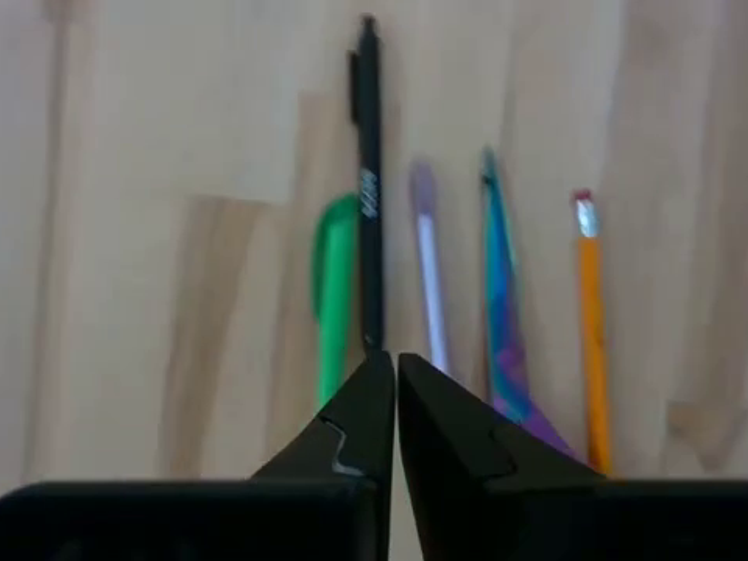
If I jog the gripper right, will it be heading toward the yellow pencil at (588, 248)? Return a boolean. true
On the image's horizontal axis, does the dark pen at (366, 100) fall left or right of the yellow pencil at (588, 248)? left
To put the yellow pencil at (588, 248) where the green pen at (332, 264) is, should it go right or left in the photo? left
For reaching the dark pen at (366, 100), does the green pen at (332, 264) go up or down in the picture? up
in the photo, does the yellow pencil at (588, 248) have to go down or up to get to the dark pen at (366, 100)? up
